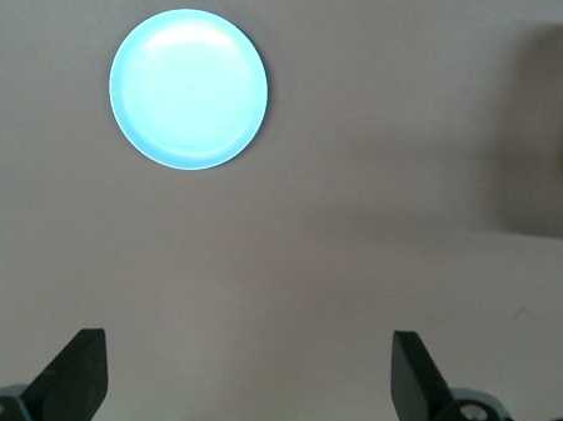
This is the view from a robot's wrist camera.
I need the width of the light blue plate near column 188, row 83. Answer in cm. Answer: 18.8
